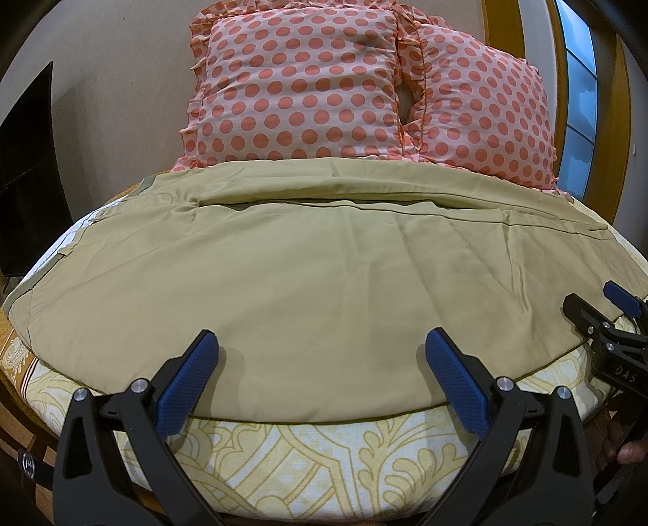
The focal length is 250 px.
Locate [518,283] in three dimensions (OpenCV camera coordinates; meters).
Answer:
(0.147, 0.013, 0.144)

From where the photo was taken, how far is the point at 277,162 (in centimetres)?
38.3

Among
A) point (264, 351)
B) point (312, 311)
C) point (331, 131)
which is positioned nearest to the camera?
point (264, 351)

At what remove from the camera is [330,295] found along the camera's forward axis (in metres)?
0.142

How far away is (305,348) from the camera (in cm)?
11.4

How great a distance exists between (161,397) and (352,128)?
0.460 metres

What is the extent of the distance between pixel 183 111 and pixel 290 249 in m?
0.570

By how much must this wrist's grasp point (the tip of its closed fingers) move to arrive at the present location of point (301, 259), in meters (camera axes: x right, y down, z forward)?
(-0.014, -0.039, 0.039)

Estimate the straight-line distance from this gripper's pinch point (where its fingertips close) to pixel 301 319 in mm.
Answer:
13

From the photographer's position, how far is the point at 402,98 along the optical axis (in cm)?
46.5

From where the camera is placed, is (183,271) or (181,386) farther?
(183,271)

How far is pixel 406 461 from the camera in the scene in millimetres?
70

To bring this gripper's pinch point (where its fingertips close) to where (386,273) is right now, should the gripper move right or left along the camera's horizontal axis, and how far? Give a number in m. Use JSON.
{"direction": "right", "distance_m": 0.041}

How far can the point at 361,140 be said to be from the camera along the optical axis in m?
0.410

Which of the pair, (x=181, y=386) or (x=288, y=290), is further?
(x=288, y=290)

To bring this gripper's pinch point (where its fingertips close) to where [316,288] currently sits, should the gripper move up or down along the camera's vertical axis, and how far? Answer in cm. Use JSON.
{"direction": "up", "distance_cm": 2.1}

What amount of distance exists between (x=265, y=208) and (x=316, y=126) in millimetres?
255

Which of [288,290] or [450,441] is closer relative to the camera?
[450,441]

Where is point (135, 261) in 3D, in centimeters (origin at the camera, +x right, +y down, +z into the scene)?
(-15.1, -0.3, 15.7)

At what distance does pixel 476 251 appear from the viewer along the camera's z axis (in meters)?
0.179

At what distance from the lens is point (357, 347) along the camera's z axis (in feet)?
0.372

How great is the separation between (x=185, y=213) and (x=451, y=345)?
0.823ft

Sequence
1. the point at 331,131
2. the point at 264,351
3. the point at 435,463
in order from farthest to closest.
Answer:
the point at 331,131, the point at 264,351, the point at 435,463

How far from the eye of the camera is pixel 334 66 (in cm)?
36.1

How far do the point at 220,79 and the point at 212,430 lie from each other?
0.548 metres

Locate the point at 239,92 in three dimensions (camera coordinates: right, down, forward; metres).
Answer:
(-0.160, -0.330, 0.367)

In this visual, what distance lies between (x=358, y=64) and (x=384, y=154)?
0.660 feet
